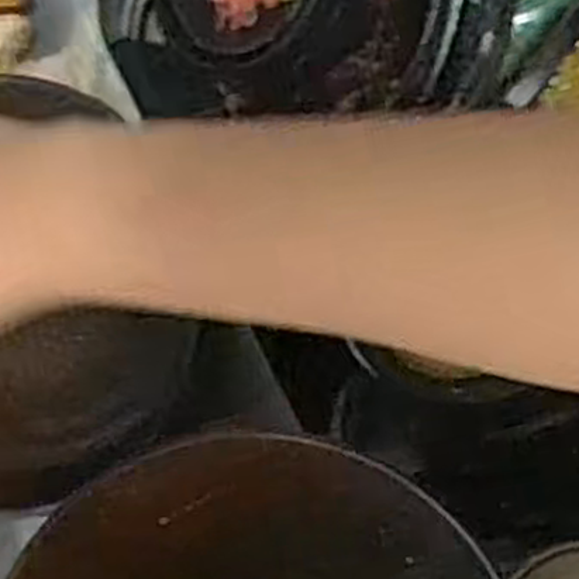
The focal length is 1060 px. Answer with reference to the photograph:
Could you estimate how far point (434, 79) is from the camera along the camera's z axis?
1.869 feet

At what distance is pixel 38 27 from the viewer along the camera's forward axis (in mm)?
609

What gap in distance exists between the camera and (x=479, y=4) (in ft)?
1.912

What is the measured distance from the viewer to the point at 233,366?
55.5 cm

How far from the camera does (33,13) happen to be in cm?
60.6

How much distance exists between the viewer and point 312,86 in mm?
606

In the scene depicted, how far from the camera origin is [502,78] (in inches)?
21.47

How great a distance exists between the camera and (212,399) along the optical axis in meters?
0.551

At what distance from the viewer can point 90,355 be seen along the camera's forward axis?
0.539 metres
